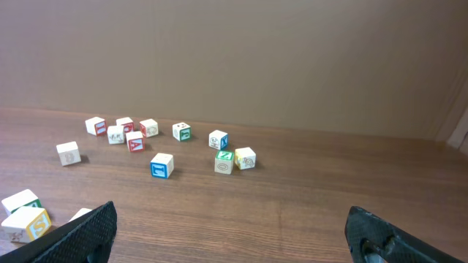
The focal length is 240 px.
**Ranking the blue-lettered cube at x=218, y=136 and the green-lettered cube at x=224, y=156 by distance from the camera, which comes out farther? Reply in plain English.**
The blue-lettered cube is deeper.

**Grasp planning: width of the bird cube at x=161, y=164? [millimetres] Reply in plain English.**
Maybe 39 millimeters.

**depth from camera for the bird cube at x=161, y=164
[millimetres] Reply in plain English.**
It's about 404 millimeters away.

